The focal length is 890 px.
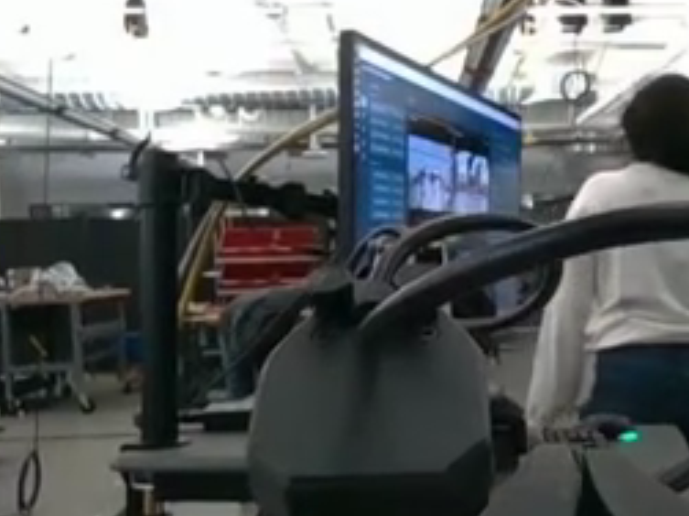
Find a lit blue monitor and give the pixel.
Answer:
[429, 155]

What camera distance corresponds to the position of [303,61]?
532.8 cm

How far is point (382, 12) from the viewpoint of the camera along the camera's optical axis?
5.13 metres

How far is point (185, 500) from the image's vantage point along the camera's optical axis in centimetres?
116.1

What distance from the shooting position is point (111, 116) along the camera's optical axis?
217.65 inches

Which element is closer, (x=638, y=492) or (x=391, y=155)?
(x=638, y=492)

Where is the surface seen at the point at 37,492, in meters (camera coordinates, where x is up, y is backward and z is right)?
(-1.159, -4.579, -1.479)

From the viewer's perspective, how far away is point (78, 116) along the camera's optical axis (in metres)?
5.51

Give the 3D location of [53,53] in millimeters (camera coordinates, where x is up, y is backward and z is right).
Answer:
(1143, -5475, -1603)

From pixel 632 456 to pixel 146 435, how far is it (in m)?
0.71

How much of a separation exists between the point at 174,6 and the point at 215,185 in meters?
4.32

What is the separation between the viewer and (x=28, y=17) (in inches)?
214.01

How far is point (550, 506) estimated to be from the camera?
0.08m

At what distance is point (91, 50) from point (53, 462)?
7.623 feet

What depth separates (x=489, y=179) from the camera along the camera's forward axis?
1461 millimetres

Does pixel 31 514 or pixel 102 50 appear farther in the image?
pixel 102 50

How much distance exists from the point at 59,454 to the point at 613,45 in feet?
12.85

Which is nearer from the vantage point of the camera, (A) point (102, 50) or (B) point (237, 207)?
(B) point (237, 207)
